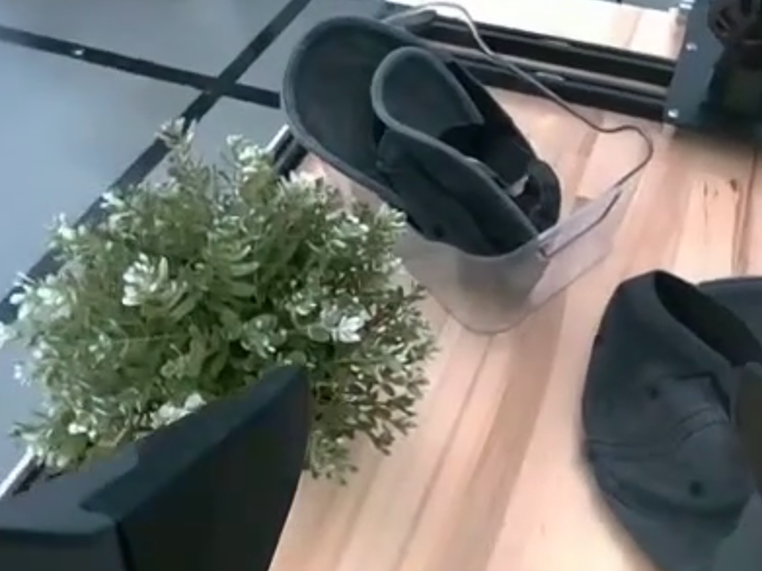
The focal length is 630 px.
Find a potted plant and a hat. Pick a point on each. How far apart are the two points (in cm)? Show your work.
Potted plant: at (228, 277), depth: about 26.3 cm
Hat: at (685, 332), depth: about 40.8 cm
Gap across the image: about 24.2 cm
Depth gap = 40.8 - 26.3 = 14.5 cm
Total distance = sqrt(gap across the image^2 + depth gap^2) = sqrt(24.2^2 + 14.5^2) = 28.2 cm
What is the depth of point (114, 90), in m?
2.077
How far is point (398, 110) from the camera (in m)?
0.489
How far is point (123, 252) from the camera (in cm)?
26.2
